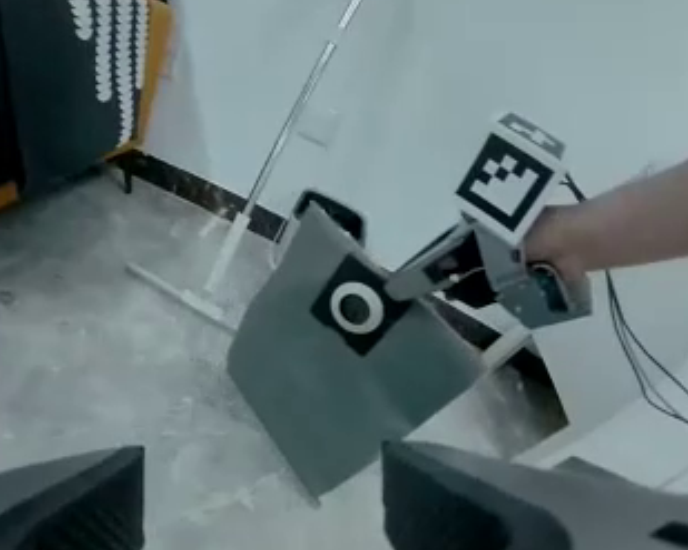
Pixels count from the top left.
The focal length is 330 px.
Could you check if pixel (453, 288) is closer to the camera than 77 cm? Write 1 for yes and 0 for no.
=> 1
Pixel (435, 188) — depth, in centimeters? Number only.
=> 93.5
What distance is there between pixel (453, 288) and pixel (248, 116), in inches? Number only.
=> 30.3
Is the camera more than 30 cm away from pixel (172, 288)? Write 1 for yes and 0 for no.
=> 1
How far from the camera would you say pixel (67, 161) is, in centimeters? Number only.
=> 45.5
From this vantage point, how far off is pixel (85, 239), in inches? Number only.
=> 25.5
